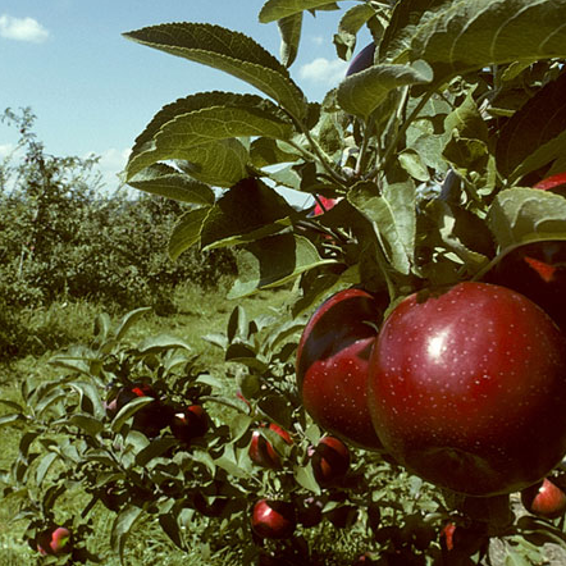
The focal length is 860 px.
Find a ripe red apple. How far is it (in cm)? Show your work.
Position in the image: (473, 389)
Opposite edges: (391, 313), (555, 464)
Size in pixels = sqrt((555 - 391)**2 + (464 - 313)**2) = 223 px
Actual size ~ 8.1 cm
Distance from the camera = focal length * actual size / size in pixels = 860 * 8.1 / 223 = 31.2 cm
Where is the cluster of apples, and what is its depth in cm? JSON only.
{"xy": [484, 357], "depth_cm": 30.8}
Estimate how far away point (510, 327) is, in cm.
30.8
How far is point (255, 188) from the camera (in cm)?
37.7
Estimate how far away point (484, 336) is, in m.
0.307
